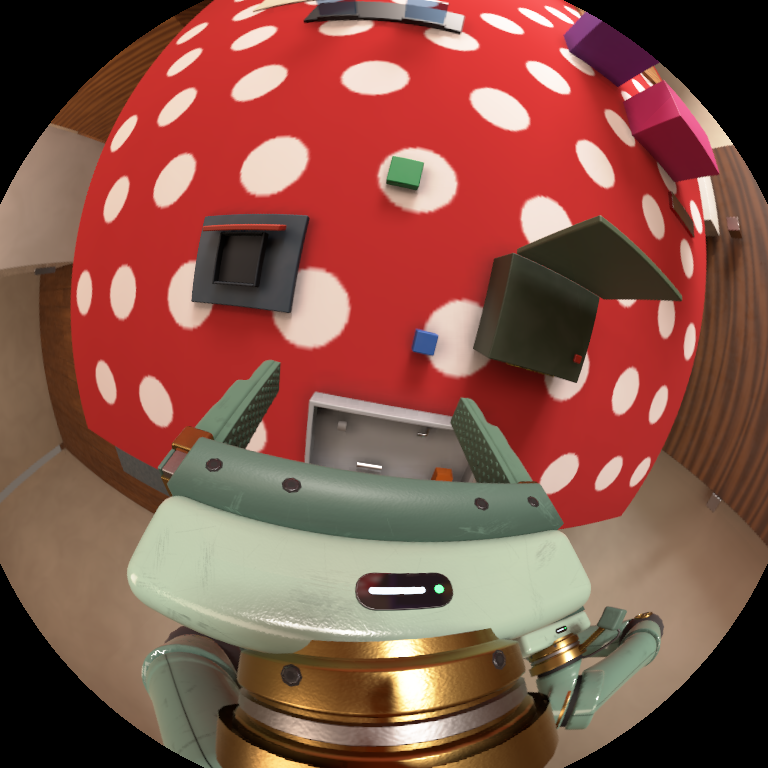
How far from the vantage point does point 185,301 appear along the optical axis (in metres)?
0.319

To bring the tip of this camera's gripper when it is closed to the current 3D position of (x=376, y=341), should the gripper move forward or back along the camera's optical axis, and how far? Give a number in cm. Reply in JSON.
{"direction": "forward", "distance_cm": 20.0}

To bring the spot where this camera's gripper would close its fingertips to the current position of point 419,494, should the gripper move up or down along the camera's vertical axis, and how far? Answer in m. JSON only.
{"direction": "down", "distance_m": 0.022}

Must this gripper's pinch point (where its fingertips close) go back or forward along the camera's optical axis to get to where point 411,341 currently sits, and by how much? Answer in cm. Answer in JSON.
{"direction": "forward", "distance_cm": 20.1}

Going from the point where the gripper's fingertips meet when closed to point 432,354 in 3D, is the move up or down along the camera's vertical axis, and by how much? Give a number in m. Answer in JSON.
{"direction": "up", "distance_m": 0.046}

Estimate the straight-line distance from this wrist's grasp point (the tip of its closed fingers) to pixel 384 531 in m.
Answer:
0.106

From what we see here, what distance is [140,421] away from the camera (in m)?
0.391

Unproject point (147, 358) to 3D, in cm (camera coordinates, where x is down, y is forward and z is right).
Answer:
(-5.0, 34.6, -46.3)

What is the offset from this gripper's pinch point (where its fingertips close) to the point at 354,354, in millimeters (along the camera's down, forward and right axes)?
(-48, 205, -34)

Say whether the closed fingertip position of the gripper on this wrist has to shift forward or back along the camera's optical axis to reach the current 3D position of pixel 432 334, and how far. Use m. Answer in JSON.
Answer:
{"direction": "forward", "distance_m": 0.178}

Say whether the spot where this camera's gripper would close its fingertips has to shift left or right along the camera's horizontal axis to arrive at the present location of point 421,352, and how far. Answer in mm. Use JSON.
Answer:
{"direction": "right", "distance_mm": 58}

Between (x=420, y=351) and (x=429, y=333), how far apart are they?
27 millimetres

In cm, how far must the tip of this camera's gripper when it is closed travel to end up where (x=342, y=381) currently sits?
22.4

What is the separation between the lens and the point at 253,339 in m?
0.346

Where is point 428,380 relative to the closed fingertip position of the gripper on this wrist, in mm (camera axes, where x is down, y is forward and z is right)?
(-11, 220, 73)

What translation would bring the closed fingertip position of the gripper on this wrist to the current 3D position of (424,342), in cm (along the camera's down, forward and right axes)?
(-6.1, 18.1, 6.2)

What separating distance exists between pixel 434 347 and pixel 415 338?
2.8 centimetres

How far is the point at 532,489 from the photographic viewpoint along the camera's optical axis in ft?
0.232

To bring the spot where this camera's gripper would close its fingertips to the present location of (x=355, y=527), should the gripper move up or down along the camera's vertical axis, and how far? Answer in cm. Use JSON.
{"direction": "down", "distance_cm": 2.5}

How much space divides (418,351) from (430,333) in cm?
2.9
